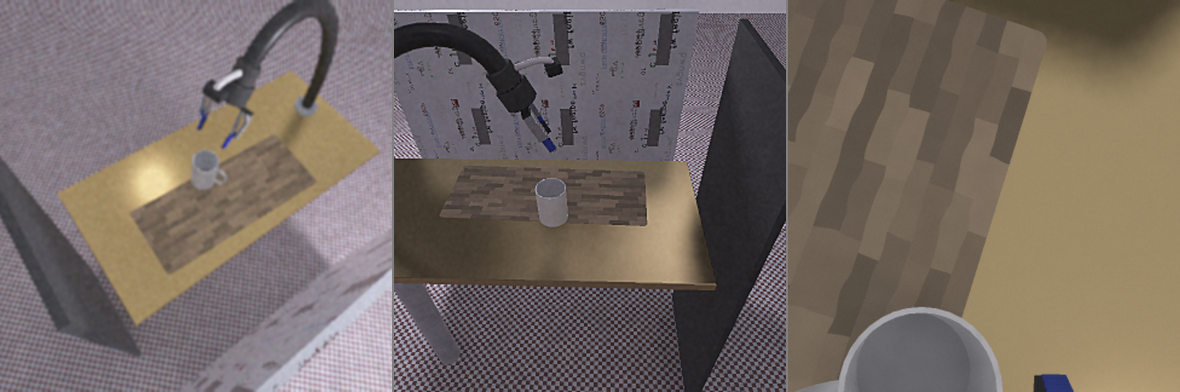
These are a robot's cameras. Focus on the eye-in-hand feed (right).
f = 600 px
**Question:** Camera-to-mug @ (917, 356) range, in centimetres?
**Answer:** Around 42 centimeters.

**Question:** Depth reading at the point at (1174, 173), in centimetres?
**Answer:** Around 48 centimeters.

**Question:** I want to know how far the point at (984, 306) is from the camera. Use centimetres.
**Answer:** Around 44 centimeters.

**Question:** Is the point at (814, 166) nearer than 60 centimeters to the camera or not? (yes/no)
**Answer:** Yes.

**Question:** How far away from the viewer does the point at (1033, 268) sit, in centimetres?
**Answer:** Around 45 centimeters.

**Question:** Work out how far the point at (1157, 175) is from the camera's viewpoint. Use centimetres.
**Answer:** Around 48 centimeters.

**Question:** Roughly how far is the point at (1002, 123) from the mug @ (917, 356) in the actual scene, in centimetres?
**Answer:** Around 18 centimeters.

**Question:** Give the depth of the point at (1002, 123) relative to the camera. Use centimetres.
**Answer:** Around 47 centimeters.

